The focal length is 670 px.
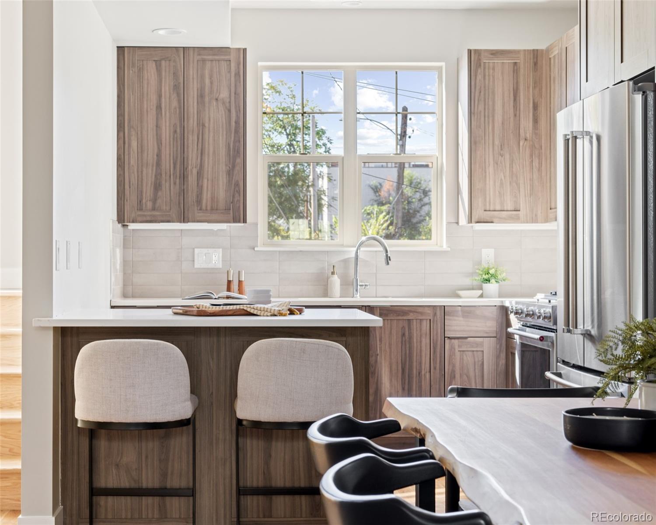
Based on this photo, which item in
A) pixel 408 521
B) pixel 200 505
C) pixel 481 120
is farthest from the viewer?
pixel 481 120

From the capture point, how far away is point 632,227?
9.39 ft

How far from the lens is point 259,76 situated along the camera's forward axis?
483 cm

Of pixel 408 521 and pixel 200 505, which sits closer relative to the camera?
pixel 408 521

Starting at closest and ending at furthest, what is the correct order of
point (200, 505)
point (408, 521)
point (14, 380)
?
1. point (408, 521)
2. point (200, 505)
3. point (14, 380)

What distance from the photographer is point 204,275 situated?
15.6ft

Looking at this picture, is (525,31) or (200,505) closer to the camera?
(200,505)

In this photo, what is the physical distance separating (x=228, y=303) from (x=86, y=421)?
0.85 meters

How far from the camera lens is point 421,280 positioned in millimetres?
4848

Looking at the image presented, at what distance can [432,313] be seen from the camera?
420 centimetres

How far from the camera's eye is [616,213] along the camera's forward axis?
2.95m

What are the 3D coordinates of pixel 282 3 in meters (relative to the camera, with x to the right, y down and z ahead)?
(-0.32, -1.81, 4.70)

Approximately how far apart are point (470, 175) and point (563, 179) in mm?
1162

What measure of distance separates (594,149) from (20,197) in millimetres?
3542

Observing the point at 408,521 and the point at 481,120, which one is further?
the point at 481,120

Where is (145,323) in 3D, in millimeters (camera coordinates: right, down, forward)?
(-721, 243, 2650)

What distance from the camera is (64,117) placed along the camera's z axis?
10.4 feet

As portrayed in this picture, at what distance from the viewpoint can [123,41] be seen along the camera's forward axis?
4.41 m

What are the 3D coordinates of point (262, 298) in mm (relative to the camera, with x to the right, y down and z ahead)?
(-308, 169, 3137)

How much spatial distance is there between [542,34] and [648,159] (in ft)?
7.79

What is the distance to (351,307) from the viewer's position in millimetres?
4227

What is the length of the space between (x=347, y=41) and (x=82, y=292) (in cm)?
261

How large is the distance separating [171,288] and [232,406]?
209 centimetres
